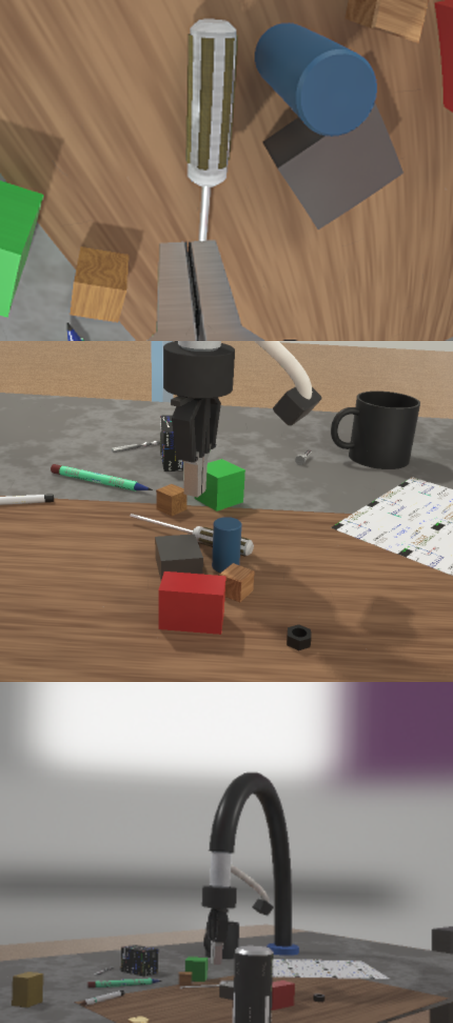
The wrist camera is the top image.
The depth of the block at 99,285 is 6 inches.
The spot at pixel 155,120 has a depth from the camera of 6 inches.
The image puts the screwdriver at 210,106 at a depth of 5 inches.
